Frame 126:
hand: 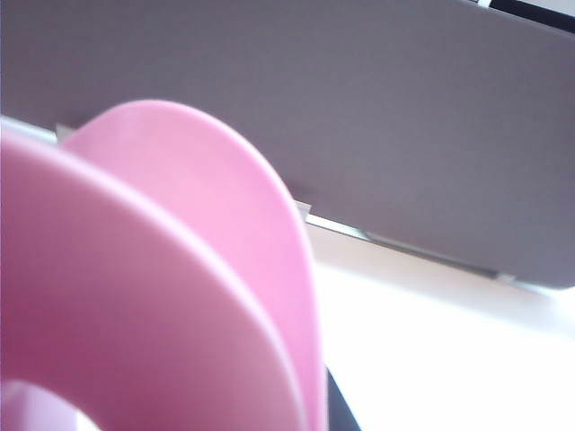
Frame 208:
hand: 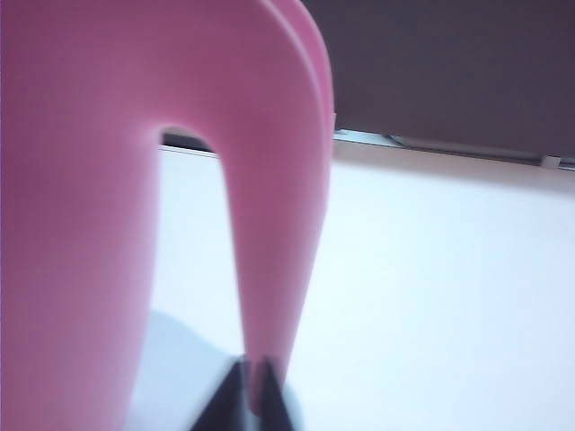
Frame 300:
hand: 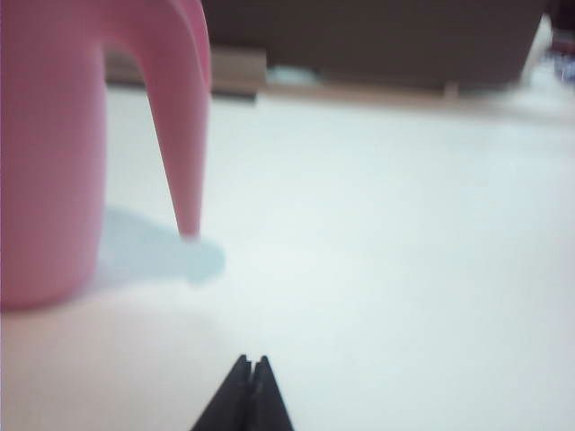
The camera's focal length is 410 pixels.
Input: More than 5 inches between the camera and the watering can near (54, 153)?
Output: Yes
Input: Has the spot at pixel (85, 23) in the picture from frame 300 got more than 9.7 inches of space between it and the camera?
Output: No
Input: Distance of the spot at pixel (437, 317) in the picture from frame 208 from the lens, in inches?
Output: Approx. 12.3 inches
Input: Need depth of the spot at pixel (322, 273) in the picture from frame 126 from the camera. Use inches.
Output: Approx. 21.6 inches
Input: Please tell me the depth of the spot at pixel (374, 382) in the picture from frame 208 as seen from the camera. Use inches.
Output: Approx. 10.0 inches
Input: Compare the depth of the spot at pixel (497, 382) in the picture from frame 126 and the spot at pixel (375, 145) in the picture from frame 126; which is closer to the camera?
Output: The spot at pixel (497, 382) in the picture from frame 126
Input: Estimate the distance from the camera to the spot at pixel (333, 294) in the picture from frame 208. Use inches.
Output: Approx. 12.9 inches
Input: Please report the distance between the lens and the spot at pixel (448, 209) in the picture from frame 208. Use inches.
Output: Approx. 18.9 inches
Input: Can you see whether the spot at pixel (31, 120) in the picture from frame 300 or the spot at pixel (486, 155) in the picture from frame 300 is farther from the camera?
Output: The spot at pixel (486, 155) in the picture from frame 300
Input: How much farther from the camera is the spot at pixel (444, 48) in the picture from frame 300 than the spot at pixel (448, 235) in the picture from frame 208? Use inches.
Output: 9.8 inches
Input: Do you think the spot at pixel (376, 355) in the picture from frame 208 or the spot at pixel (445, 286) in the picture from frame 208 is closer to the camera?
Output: The spot at pixel (376, 355) in the picture from frame 208
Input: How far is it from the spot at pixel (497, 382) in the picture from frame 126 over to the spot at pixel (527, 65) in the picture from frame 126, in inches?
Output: Approx. 13.9 inches
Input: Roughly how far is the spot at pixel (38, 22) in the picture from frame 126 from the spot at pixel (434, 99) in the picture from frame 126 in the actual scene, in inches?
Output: Approx. 20.2 inches
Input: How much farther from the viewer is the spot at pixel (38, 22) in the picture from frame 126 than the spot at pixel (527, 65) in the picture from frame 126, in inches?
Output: Approx. 3.1 inches
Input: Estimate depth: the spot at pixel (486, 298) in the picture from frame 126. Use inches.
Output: Approx. 23.9 inches
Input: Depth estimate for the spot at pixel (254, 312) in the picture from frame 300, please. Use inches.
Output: Approx. 11.2 inches
